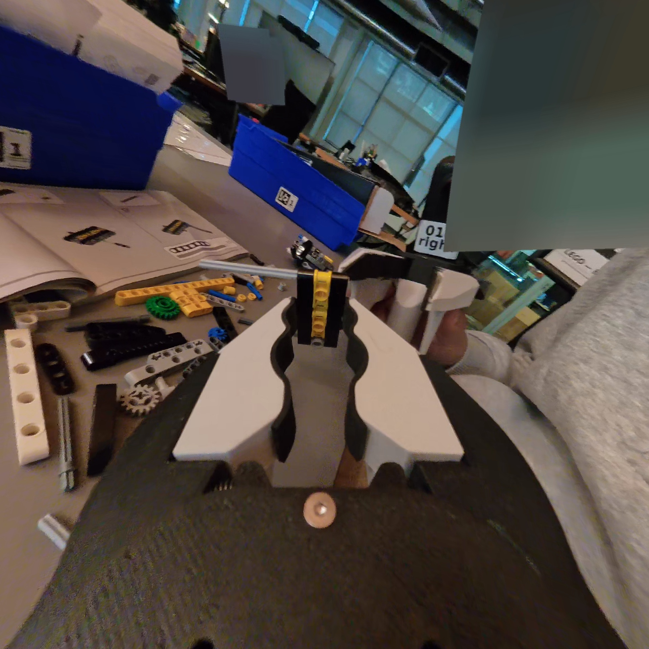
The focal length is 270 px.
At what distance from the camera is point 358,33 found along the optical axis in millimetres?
4873

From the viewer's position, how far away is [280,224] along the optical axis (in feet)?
1.616

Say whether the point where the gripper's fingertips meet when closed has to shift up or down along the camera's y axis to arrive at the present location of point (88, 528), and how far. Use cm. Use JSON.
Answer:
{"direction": "down", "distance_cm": 5.2}

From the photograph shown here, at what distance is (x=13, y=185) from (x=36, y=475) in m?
0.228

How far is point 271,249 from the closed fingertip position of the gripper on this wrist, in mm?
268

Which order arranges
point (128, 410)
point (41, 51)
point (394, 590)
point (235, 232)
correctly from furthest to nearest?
point (235, 232) → point (41, 51) → point (128, 410) → point (394, 590)

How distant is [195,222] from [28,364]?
23.5 centimetres

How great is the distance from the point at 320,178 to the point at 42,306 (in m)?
0.445

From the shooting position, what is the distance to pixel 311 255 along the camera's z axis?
0.409 meters

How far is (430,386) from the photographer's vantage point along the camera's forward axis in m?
0.081

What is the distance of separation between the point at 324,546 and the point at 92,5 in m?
0.304

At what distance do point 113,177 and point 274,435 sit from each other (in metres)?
0.339

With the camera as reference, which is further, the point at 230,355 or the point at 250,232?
the point at 250,232

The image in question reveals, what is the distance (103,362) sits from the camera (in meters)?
0.148

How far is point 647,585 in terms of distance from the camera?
101 millimetres

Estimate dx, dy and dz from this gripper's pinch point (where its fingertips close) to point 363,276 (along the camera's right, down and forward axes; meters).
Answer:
(0.023, -0.014, 0.008)

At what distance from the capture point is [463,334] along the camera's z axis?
0.781 ft

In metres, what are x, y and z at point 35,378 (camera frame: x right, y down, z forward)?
(-0.132, 0.025, 0.125)

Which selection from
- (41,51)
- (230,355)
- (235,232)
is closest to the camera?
(230,355)

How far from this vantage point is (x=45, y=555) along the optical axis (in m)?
0.096

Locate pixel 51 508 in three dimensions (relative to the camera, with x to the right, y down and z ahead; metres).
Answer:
(-0.105, 0.070, 0.104)

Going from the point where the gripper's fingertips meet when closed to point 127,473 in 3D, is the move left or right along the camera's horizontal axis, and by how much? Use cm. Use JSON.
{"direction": "left", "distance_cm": 4.3}

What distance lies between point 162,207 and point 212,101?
2.578 m

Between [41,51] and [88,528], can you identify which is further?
[41,51]

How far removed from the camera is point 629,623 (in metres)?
0.104

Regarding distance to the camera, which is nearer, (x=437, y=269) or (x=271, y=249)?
(x=437, y=269)

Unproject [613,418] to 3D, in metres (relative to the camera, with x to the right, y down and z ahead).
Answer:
(0.151, 0.049, 0.142)
